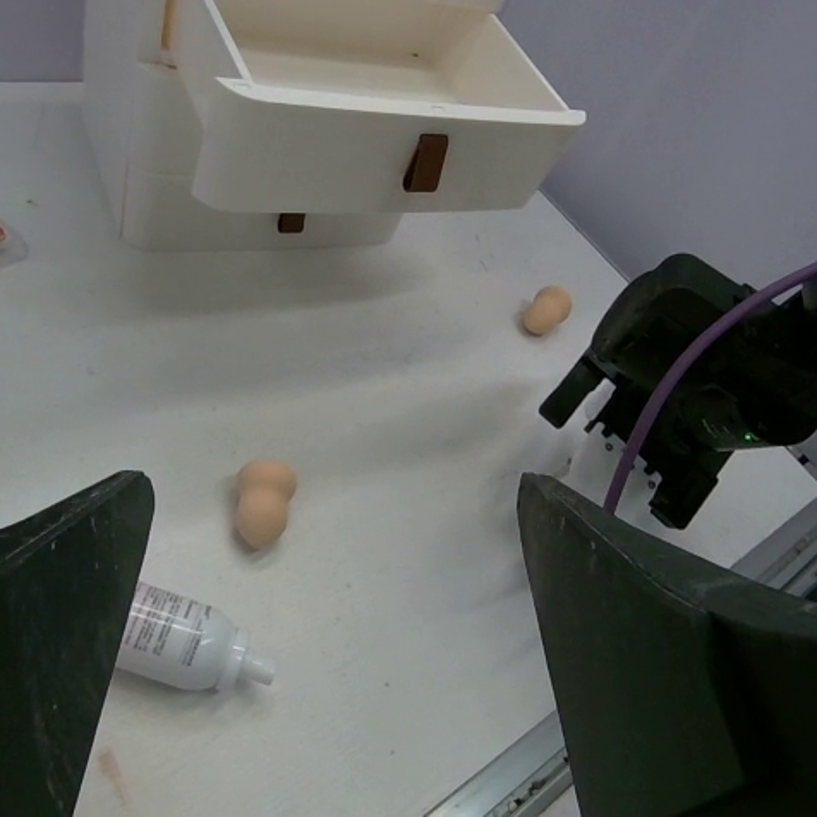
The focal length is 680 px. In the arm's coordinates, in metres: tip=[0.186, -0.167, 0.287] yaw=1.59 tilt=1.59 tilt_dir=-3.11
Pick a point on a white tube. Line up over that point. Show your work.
White tube: pixel (184, 637)
Where the gripper would land: (163, 766)
Gap right in the picture ~ -0.005 m, ignoring height (the point only appears right of the landing spot because of the viewpoint)
Gap up in the picture ~ 0.051 m
Picture right, in the arm's axes = (cos(yaw), sin(yaw)) = (cos(1.59), sin(1.59)) = (-0.019, 1.000)
Picture up, in the arm's axes = (-sin(yaw), cos(yaw)) = (-1.000, -0.019)
Move = gap right * picture right + gap up * picture up = -0.005 * (-0.019, 1.000) + 0.051 * (-1.000, -0.019) = (-0.051, -0.006) m
Goal = tip + move = (0.186, -0.167) + (-0.051, -0.006) = (0.135, -0.173) m
Length of the move = sqrt((-0.051)**2 + (-0.006)**2) = 0.051 m
Lined up before moving (within 0.02 m)? 0.051 >= 0.02, so no
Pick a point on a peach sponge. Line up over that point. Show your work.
Peach sponge: pixel (263, 502)
Where the gripper would land: (163, 766)
Gap right in the picture ~ 0.030 m
Gap up in the picture ~ 0.146 m
Picture right, in the arm's axes = (cos(yaw), sin(yaw)) = (cos(1.59), sin(1.59)) = (-0.019, 1.000)
Picture up, in the arm's axes = (-sin(yaw), cos(yaw)) = (-1.000, -0.019)
Move = gap right * picture right + gap up * picture up = 0.030 * (-0.019, 1.000) + 0.146 * (-1.000, -0.019) = (-0.147, 0.027) m
Goal = tip + move = (0.186, -0.167) + (-0.147, 0.027) = (0.039, -0.140) m
Length of the move = sqrt((-0.147)**2 + 0.027**2) = 0.149 m
Lined up before moving (within 0.02 m)? 0.149 >= 0.02, so no
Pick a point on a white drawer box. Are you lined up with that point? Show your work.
White drawer box: pixel (148, 148)
Where the gripper would land: (163, 766)
Gap right in the picture ~ -0.098 m
Gap up in the picture ~ 0.374 m
Picture right, in the arm's axes = (cos(yaw), sin(yaw)) = (cos(1.59), sin(1.59)) = (-0.019, 1.000)
Picture up, in the arm's axes = (-sin(yaw), cos(yaw)) = (-1.000, -0.019)
Move = gap right * picture right + gap up * picture up = -0.098 * (-0.019, 1.000) + 0.374 * (-1.000, -0.019) = (-0.372, -0.105) m
Goal = tip + move = (0.186, -0.167) + (-0.372, -0.105) = (-0.186, -0.272) m
Length of the move = sqrt((-0.372)**2 + (-0.105)**2) = 0.387 m
Lined up (within 0.02 m)? 0.387 >= 0.02, so no
